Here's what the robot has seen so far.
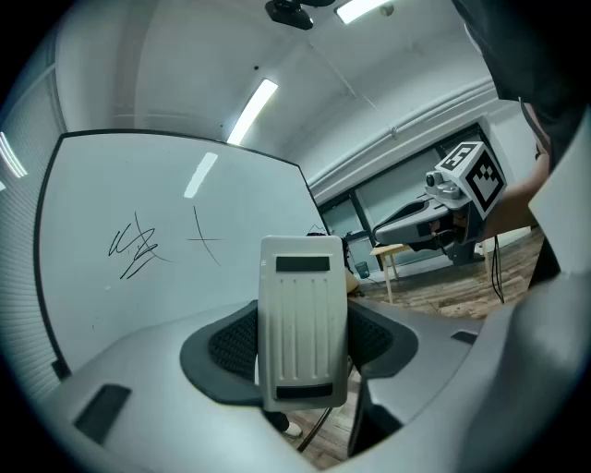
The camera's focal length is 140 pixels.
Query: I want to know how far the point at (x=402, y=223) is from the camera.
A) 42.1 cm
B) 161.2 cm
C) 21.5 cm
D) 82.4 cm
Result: C) 21.5 cm
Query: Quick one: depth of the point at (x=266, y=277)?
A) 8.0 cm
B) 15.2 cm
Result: A) 8.0 cm
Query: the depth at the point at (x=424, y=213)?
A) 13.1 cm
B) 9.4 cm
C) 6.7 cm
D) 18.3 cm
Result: D) 18.3 cm
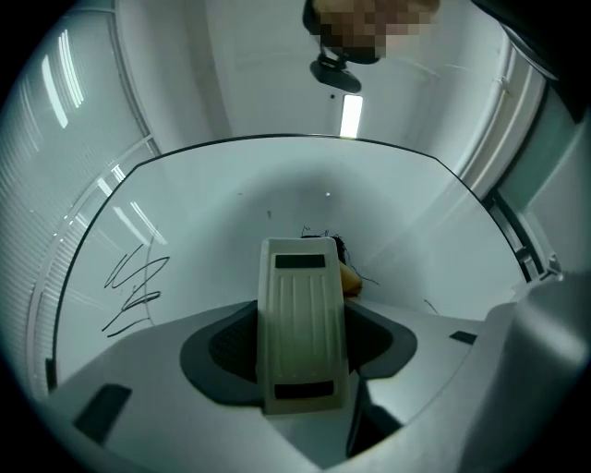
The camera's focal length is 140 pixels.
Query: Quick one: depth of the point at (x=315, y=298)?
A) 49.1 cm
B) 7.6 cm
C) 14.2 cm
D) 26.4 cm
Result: B) 7.6 cm
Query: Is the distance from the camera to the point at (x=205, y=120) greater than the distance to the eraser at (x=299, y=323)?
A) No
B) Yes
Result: B) Yes
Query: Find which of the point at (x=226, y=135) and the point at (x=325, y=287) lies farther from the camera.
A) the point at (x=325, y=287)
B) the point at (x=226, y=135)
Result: B) the point at (x=226, y=135)
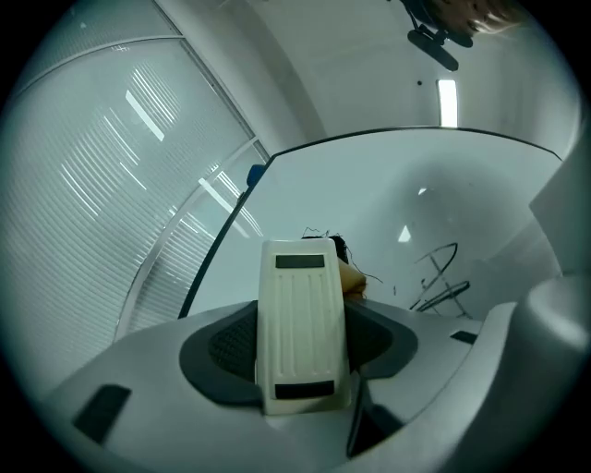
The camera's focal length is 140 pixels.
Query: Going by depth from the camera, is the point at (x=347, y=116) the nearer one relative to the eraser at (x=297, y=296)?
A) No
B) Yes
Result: A) No
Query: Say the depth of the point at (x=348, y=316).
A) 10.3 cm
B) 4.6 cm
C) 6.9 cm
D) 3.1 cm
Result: C) 6.9 cm
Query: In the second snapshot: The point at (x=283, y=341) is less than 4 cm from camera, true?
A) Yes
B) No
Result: B) No
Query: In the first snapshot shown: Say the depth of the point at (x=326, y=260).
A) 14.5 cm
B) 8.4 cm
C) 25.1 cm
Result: B) 8.4 cm
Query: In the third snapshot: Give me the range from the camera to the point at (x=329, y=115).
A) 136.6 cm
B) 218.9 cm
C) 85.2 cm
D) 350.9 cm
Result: A) 136.6 cm
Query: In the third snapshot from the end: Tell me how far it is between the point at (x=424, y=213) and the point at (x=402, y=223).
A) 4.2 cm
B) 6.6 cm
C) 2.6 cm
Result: A) 4.2 cm
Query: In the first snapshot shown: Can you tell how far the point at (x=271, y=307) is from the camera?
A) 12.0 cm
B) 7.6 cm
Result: B) 7.6 cm
